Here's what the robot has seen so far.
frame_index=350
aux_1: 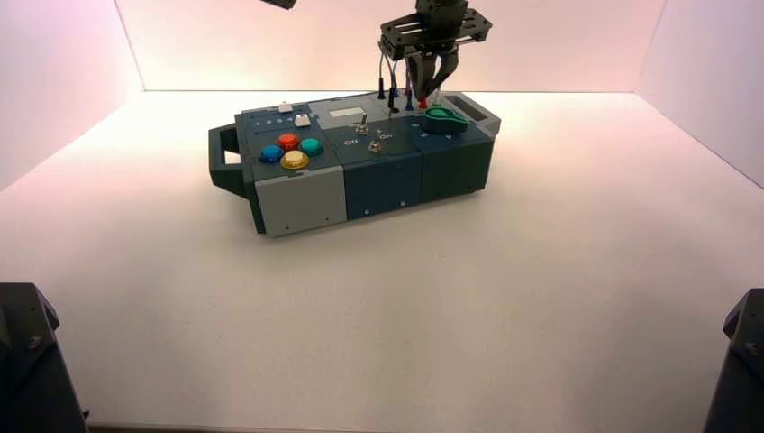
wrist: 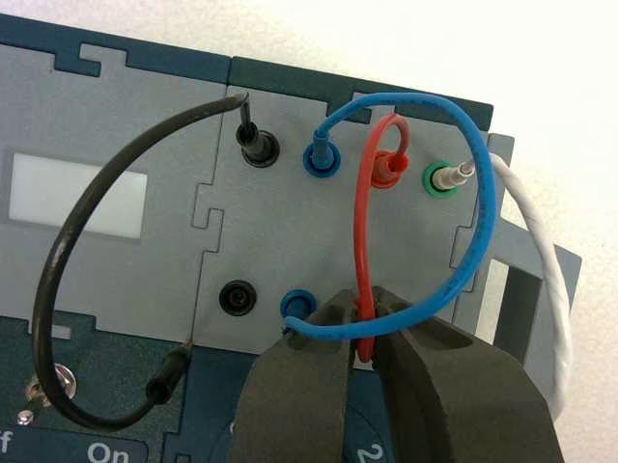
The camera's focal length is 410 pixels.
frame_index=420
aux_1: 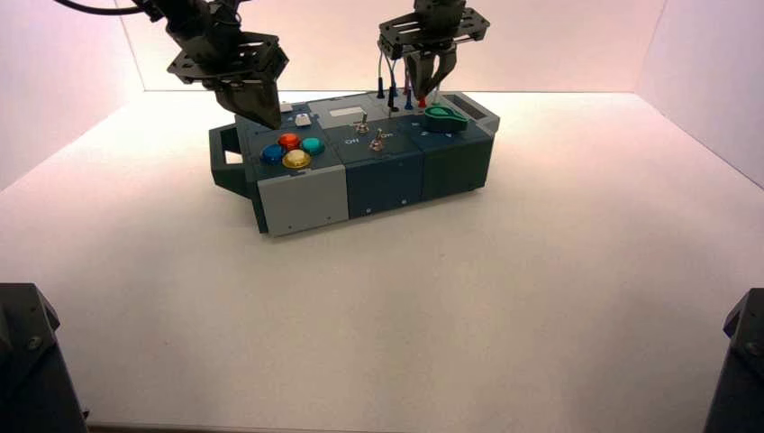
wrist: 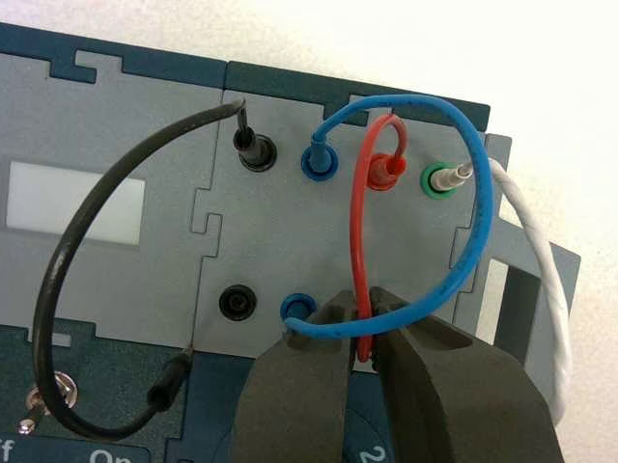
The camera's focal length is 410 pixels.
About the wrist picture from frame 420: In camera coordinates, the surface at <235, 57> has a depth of 9.2 in.
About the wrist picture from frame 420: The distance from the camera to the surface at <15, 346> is 6.4 in.
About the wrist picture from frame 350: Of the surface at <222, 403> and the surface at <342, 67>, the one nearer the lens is the surface at <222, 403>.
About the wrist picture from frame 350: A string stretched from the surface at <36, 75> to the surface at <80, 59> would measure 0.7 in.
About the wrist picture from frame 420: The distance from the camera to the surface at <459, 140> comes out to 6.0 in.
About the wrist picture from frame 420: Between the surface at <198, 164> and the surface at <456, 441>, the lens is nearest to the surface at <456, 441>.
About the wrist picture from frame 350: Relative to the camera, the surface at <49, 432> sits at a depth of 6.5 in.
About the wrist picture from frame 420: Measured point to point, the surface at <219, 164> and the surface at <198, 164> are 0.3 in apart.
